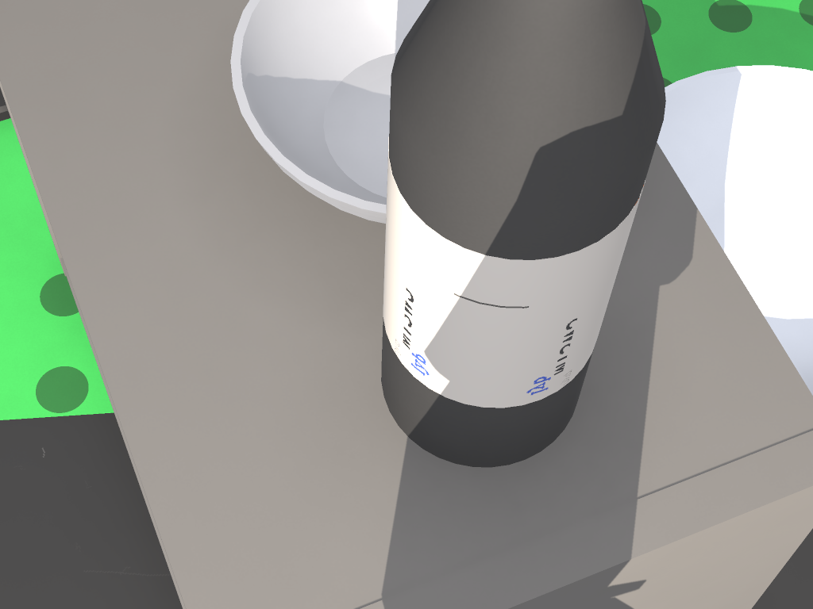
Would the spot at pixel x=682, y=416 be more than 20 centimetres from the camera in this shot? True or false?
true
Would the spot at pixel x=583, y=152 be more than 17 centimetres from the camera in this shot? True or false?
true
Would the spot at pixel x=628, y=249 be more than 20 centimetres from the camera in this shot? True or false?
true
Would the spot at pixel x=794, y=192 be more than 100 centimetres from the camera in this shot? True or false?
false
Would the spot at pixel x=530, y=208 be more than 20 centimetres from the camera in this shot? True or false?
true
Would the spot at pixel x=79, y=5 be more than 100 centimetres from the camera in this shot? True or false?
false
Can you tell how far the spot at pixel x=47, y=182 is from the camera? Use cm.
~46.2 centimetres
